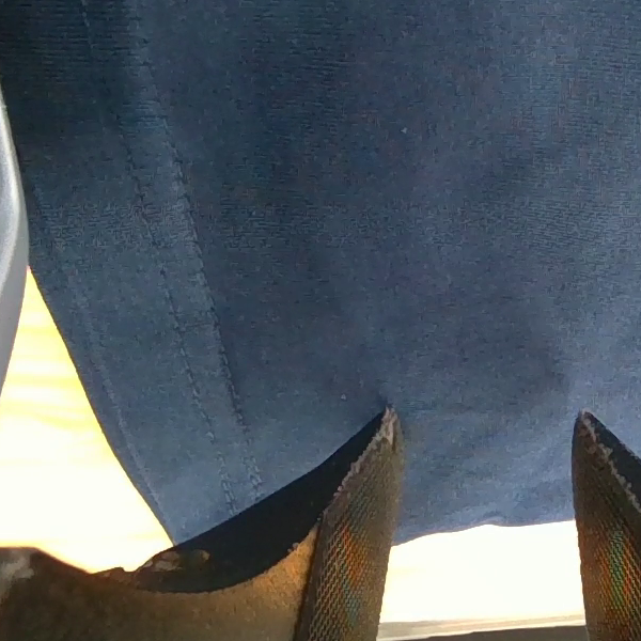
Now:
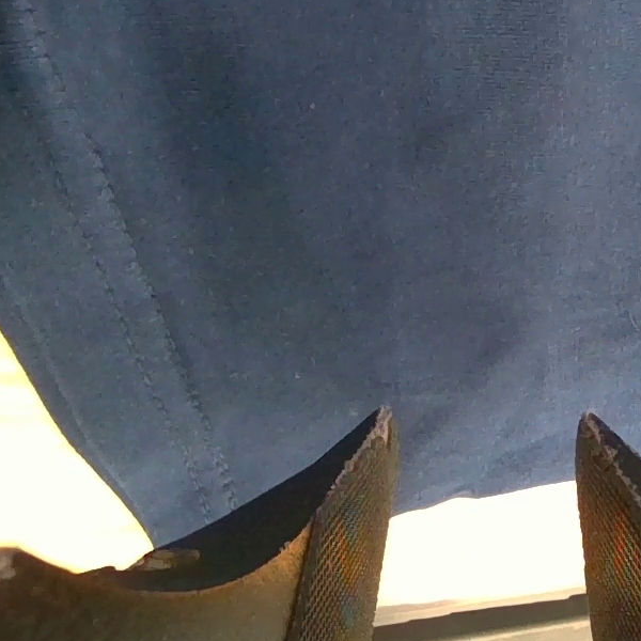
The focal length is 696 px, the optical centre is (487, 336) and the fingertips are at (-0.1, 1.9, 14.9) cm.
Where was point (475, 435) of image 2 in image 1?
[512, 460]
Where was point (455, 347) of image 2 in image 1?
[505, 374]
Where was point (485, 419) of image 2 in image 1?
[525, 446]
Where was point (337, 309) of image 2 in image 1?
[392, 332]
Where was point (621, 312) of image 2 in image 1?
out of view
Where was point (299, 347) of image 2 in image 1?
[350, 368]
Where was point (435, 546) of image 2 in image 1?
[462, 568]
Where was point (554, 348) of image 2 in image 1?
[606, 386]
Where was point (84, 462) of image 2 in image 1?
[121, 468]
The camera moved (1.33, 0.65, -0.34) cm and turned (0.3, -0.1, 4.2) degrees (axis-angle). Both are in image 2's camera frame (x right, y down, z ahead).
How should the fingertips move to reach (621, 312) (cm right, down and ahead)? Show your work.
In image 1: out of view, so can't triangulate
Estimated depth ≈ 15.6 cm
Right of the camera = (x - centre x) · depth / focal length = (621 - 487) · 15.6 / 696 = 3.0 cm
Down from the camera = (y - centre y) · depth / focal length = (312 - 336) · 15.6 / 696 = -0.5 cm
From the fingertips = (right, down, depth) - fingertips = (3.0, -0.5, 15.6) - (-0.1, 1.9, 14.9) = (3.1, -2.4, 0.7) cm
Between the fingers? no
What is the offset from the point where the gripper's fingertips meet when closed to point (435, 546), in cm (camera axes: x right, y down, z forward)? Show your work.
In image 1: (462, 568)
Lens distortion: small
Corrected for the turn = (462, 568) rotated by (-0.3, 0.1, -4.2) degrees = (480, 573)
Shift in x = 480 - 435 = 45 px
Pixels from centre = 480 - 487 = -7 px
Depth = (focal length · move right - pixels from centre · move ahead) / shift = (696 · 1.33 - (-7) · (-0.34)) / 45 = (925.68 - 2.38) / 45 = 923.3 / 45 = 20.5 cm
Right of the camera = (x - centre x) · depth / focal length = (435 - 487) · 20.5 / 696 = -1.5 cm
Down from the camera = (y - centre y) · depth / focal length = (546 - 336) · 20.5 / 696 = 6.2 cm
From the fingertips = (right, down, depth) - fingertips = (-1.5, 6.2, 20.5) - (-0.1, 1.9, 14.9) = (-1.4, 4.3, 5.6) cm
Between the fingers? no
